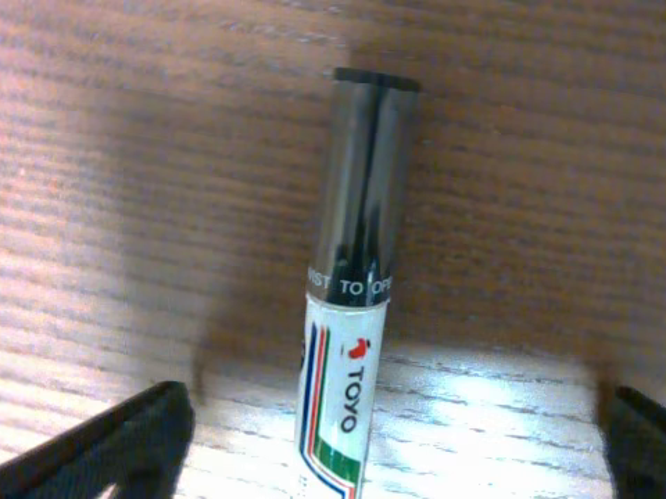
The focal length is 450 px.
> How should the TCP move, along its own three axes, to reach the marker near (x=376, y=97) (m)? Count right and up and forward as positive.
[-0.002, 0.063, 0.004]
